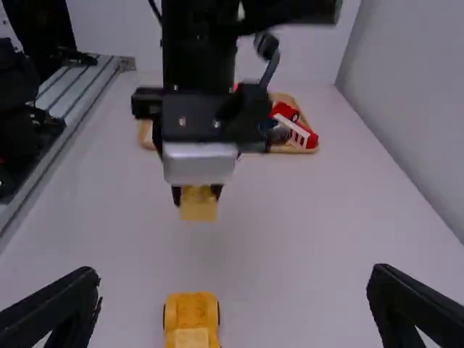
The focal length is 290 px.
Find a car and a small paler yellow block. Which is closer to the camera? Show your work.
Car: pixel (191, 313), depth ~ 30.3 cm
Small paler yellow block: pixel (199, 202), depth ~ 25.2 cm
Depths: 25.2 < 30.3
Closer: small paler yellow block
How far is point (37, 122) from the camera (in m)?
0.492
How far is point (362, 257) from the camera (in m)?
0.413
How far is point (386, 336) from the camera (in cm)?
8.4
